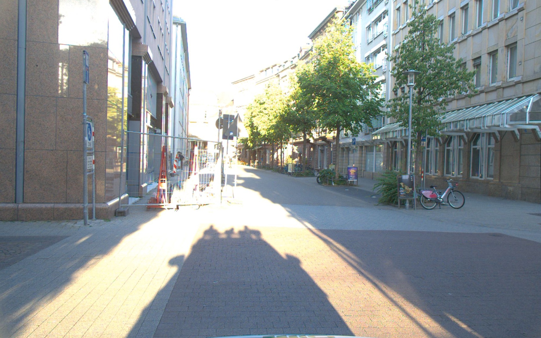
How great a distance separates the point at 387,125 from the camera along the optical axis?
117ft

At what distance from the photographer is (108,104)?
10.8 m

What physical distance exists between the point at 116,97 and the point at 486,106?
17.5m

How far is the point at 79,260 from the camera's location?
699 cm

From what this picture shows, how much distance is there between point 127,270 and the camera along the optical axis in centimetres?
643

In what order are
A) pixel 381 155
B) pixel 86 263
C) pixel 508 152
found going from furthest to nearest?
pixel 381 155, pixel 508 152, pixel 86 263

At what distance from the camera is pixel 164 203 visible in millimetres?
13672

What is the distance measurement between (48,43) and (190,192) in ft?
18.1

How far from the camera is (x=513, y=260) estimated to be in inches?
303

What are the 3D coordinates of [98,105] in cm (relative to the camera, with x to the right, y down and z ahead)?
(-411, -135, 1060)

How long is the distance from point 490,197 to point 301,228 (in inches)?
537

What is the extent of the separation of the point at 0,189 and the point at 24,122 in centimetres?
151

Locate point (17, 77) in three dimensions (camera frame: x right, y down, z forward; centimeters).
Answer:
(-576, -190, 1016)

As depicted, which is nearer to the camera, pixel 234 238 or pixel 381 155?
pixel 234 238

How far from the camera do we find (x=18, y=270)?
20.8ft

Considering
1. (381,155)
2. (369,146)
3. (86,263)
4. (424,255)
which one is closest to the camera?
(86,263)

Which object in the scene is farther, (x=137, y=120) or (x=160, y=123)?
(x=160, y=123)

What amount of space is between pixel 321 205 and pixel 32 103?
10.6 metres

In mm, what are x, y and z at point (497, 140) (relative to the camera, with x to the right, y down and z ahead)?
(10511, -1150, 21482)

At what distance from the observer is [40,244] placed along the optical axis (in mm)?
7992

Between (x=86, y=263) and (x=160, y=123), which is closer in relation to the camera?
(x=86, y=263)

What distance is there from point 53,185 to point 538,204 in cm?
1703

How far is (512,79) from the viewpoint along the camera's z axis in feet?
68.5
